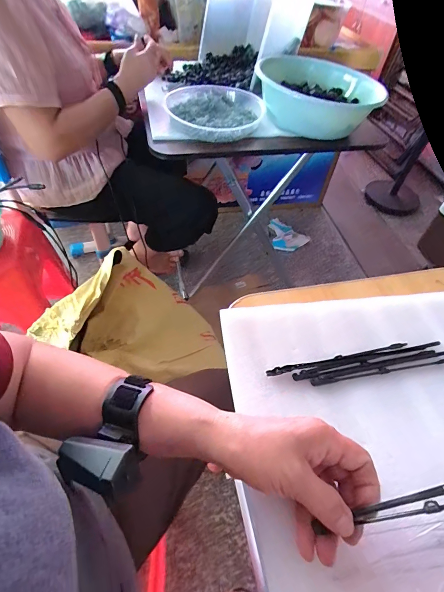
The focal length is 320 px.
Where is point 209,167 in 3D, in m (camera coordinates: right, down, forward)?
(-0.048, -0.498, 1.232)

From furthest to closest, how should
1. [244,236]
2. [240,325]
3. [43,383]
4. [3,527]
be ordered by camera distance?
[244,236] → [240,325] → [43,383] → [3,527]

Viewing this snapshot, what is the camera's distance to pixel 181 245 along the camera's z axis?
112.7 cm

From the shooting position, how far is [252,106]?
79.5cm

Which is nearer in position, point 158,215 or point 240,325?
point 240,325

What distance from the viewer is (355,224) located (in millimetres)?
1681

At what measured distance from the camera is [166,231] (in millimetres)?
1058

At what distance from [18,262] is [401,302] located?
0.810m

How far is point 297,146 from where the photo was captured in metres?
0.765

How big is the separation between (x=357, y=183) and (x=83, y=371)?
1.997m

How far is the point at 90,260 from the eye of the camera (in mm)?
1384

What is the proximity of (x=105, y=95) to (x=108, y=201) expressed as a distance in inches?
9.92

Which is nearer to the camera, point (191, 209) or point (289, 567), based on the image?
point (289, 567)

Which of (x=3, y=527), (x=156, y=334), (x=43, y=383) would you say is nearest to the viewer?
(x=3, y=527)

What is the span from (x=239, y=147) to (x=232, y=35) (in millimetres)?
541

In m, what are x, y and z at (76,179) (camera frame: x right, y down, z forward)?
(-0.403, -0.320, 0.877)

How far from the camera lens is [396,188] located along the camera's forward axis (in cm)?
178.6

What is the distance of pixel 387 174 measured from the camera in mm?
1832

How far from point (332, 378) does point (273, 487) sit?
0.151 meters

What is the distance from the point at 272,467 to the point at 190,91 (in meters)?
0.841

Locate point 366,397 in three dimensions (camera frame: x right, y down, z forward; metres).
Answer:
(0.152, 0.107, 0.335)

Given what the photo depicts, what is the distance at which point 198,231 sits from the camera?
1.105 meters

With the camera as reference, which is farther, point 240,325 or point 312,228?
point 312,228
